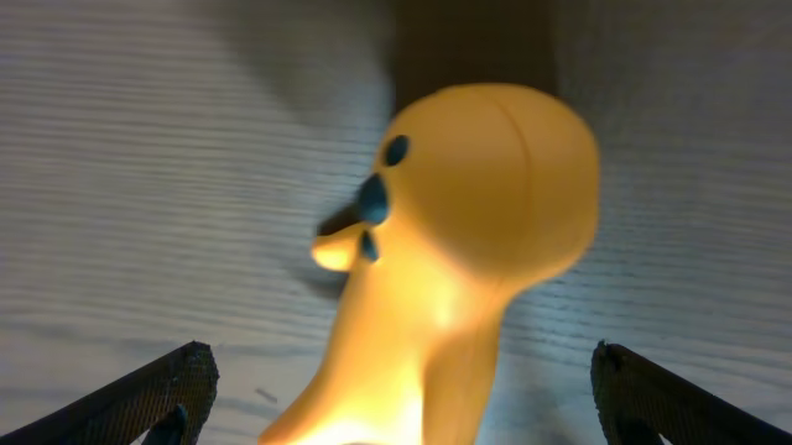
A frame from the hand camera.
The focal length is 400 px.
Along the gripper's pointing direction, how far is the fingertip plane from the yellow dinosaur toy @ (479,192)?
=> 1.6 cm.
With depth held fixed, what translation aligns the gripper with the yellow dinosaur toy @ (479,192)?
=> Right 1.9 cm, up 3.8 cm.
